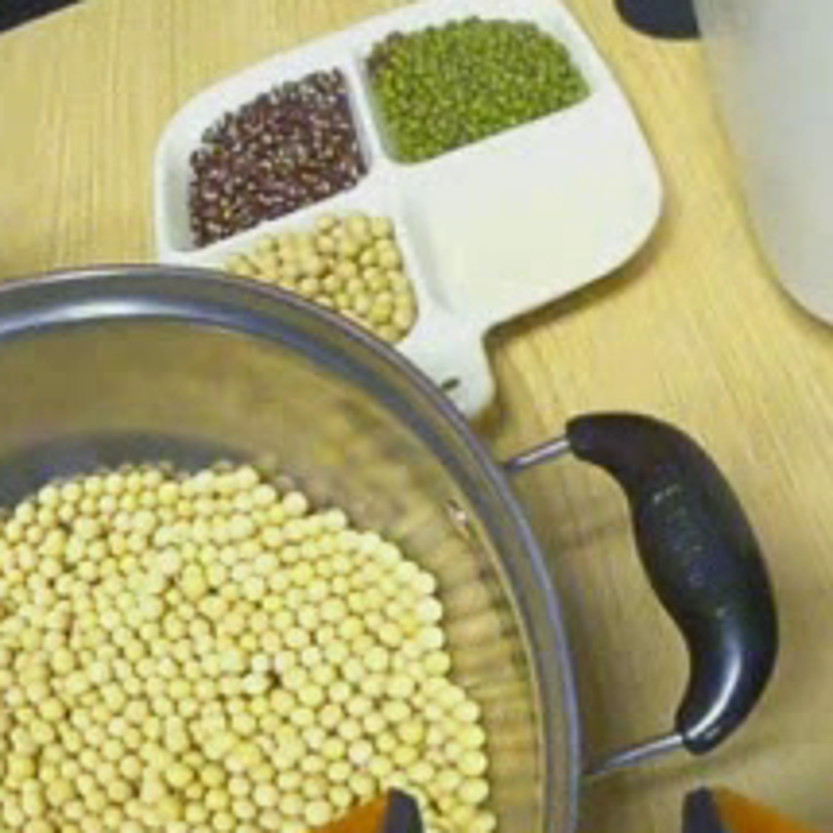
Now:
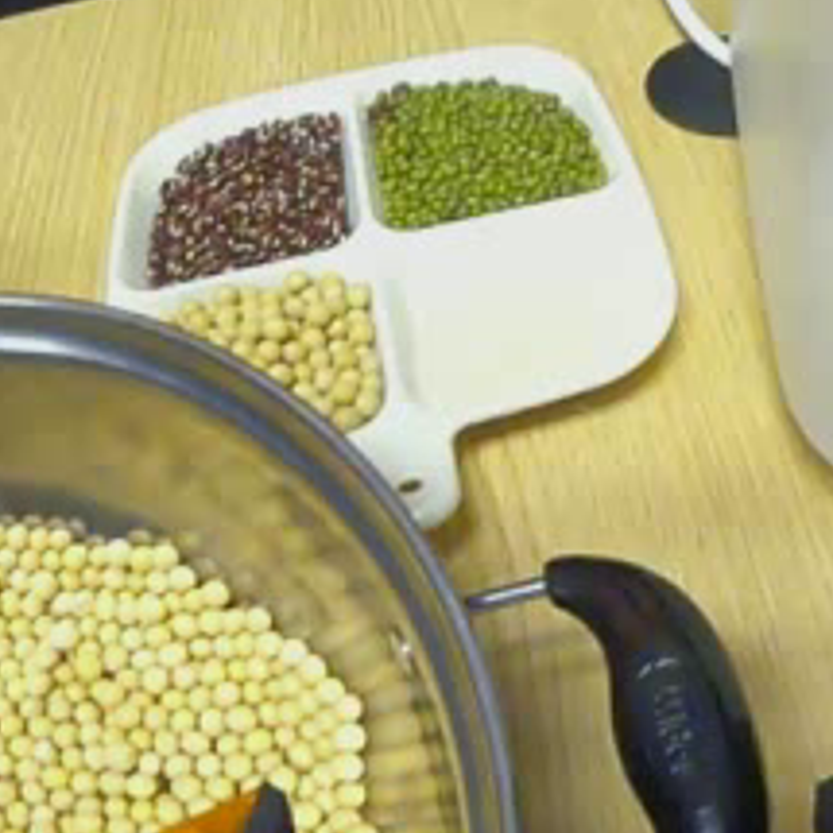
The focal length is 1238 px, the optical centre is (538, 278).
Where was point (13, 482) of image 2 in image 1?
[105, 434]
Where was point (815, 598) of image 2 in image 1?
[816, 435]
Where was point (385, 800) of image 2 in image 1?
[467, 663]
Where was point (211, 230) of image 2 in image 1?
[241, 189]
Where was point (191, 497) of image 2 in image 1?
[267, 421]
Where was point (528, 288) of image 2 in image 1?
[531, 198]
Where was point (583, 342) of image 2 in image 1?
[585, 239]
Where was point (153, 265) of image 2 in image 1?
[194, 228]
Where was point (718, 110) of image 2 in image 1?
[681, 14]
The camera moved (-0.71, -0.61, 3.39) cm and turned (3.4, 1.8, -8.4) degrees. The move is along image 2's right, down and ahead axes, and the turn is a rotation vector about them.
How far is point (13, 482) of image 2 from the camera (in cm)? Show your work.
Same point in image 1: (105, 434)
Lens distortion: too large to triangulate
Depth ≈ 23.6 cm
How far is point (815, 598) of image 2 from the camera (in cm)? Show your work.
Same point in image 1: (816, 435)
Lens distortion: too large to triangulate
Depth ≈ 22.7 cm
